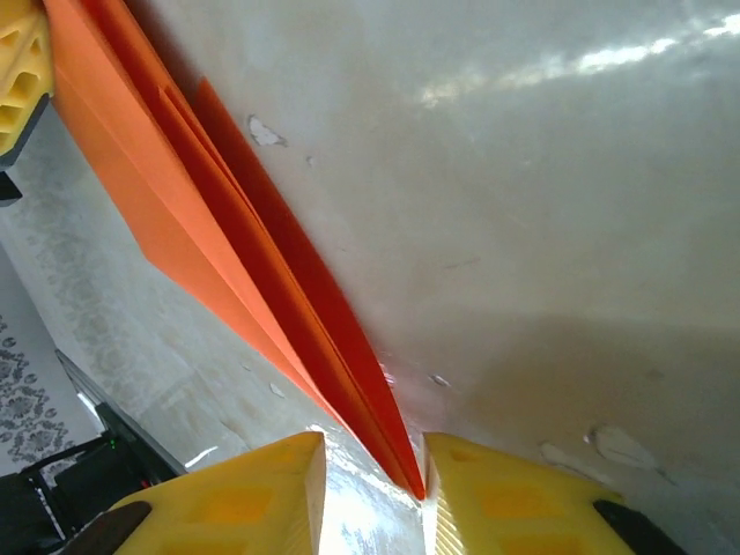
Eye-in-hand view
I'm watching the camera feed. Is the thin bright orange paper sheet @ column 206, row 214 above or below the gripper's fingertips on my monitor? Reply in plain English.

The thin bright orange paper sheet @ column 206, row 214 appears above the gripper's fingertips in the image.

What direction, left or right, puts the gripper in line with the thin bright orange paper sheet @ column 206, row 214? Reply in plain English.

Horizontally, the thin bright orange paper sheet is offset from the gripper to the left.

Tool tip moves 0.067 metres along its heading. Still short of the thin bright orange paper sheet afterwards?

no

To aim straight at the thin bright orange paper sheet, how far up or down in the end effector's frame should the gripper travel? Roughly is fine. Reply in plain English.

Viewed through the wrist-mounted camera, the thin bright orange paper sheet is displaced vertically from the gripper's boresight by 0.04 metres up.

